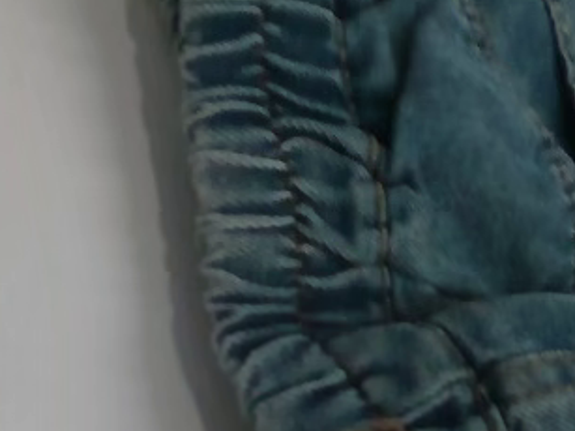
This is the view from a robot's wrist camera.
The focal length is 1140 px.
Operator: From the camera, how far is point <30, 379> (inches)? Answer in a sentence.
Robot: The z-distance from the camera to point <30, 379> is 7.7 in.
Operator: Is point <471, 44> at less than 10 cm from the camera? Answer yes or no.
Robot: no
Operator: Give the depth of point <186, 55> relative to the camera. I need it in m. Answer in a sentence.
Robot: The distance between the lens and point <186, 55> is 0.224 m.
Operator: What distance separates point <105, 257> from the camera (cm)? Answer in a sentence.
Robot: The z-distance from the camera to point <105, 257> is 21.3 cm.
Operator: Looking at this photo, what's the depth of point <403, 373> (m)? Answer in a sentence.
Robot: Looking through the camera, point <403, 373> is about 0.213 m away.
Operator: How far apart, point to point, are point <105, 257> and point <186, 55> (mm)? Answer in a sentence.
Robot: Point <186, 55> lies at a distance from point <105, 257> of about 42 mm.
